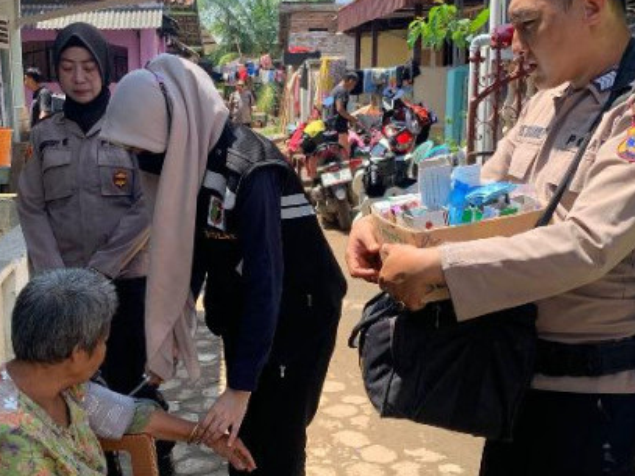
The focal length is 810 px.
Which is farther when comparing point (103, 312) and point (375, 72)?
point (375, 72)

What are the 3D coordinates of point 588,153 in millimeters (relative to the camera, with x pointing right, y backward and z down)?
(543, -1670, -168)

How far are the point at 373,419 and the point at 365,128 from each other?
6529 millimetres

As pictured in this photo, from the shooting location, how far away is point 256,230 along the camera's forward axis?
213 centimetres

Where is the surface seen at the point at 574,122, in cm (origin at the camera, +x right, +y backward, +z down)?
(56, -182, -25)

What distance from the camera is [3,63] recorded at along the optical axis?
33.2ft

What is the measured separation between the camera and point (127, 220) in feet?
9.68

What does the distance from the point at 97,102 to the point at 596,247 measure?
2109mm

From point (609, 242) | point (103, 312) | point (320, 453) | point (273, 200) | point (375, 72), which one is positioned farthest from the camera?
point (375, 72)

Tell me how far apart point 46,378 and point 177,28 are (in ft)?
63.1

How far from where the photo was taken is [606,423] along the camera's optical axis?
1.71 metres

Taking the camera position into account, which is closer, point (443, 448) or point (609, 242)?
point (609, 242)

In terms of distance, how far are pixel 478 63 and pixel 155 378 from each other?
189 inches

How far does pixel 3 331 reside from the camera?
347cm

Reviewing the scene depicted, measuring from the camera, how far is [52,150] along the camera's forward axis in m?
2.98

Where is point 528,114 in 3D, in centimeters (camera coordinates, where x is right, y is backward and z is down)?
(53, -209, -31)

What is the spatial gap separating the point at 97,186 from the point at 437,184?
1612mm

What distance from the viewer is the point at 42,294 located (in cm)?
175

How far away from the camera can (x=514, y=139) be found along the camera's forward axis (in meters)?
2.05

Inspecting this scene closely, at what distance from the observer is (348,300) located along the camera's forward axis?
21.0 feet

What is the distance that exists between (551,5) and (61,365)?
50.4 inches

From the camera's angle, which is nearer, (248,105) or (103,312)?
(103,312)

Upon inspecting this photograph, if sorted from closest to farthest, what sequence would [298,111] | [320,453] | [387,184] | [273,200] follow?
[273,200] < [320,453] < [387,184] < [298,111]
